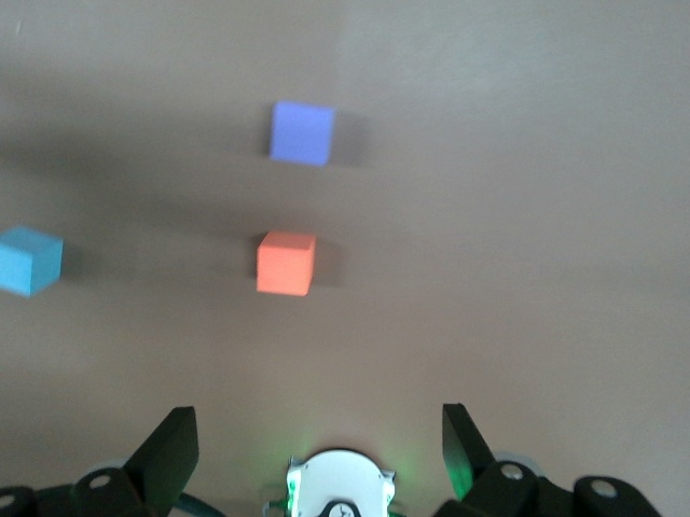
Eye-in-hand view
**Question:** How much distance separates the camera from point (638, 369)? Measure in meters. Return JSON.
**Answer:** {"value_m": 0.616}

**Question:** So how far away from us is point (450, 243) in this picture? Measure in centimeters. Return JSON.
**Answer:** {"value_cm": 55.9}

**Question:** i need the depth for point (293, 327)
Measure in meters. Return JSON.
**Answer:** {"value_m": 0.622}

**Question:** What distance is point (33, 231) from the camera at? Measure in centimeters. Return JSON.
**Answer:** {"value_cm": 58.4}

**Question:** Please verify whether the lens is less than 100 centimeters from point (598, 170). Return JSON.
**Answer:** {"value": true}

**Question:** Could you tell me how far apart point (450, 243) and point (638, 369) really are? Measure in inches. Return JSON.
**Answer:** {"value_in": 14.0}

